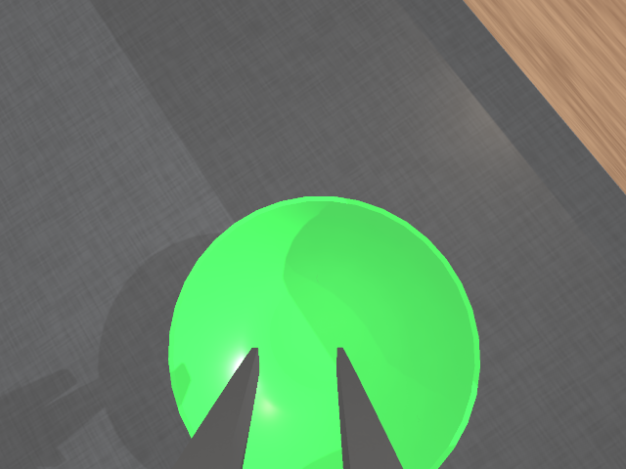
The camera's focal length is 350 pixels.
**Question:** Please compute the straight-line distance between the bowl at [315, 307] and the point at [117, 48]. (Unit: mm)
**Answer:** 266

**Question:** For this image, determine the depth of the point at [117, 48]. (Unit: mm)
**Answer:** 286

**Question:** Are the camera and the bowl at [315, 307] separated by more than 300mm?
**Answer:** no

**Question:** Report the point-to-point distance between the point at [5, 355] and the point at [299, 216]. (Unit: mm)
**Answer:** 255

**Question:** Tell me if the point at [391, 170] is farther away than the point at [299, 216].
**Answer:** yes

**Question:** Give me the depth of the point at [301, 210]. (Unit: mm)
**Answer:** 216

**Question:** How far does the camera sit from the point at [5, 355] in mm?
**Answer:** 266

